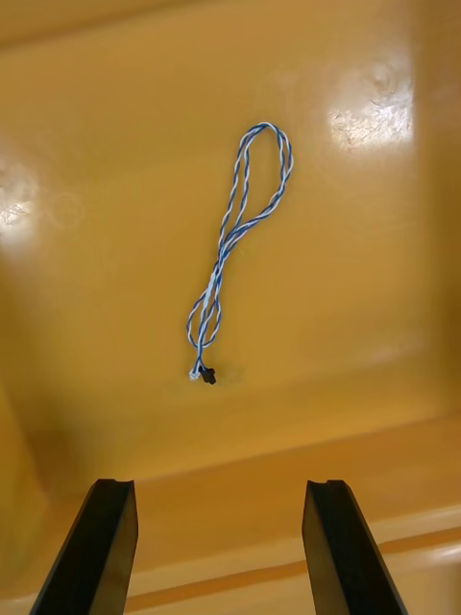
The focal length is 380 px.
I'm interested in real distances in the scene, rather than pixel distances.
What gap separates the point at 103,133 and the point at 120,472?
21.3 cm

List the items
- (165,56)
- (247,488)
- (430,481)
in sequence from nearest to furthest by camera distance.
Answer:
(165,56) → (430,481) → (247,488)

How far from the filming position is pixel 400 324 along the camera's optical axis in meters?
0.236

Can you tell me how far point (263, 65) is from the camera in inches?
7.68

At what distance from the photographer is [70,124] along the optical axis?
0.199 metres

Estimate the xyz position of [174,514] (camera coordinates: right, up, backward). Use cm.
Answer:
(-2.9, -12.7, -23.0)

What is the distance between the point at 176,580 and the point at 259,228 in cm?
19.8

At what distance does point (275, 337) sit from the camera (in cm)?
23.5

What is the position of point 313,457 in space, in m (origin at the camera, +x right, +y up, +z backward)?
(0.060, -0.099, -0.248)

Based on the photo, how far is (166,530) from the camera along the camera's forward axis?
22.0cm

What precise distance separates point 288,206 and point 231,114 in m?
0.057

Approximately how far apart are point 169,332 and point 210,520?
0.113 metres

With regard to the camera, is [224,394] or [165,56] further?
[224,394]

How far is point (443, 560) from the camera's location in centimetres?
19.7

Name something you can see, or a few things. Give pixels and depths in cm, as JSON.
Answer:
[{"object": "yellow bin", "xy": [107, 192], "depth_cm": 20.9}]

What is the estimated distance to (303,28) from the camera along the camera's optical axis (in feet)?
0.627

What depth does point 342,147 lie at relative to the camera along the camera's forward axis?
0.680ft

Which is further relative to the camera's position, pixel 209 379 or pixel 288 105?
pixel 209 379
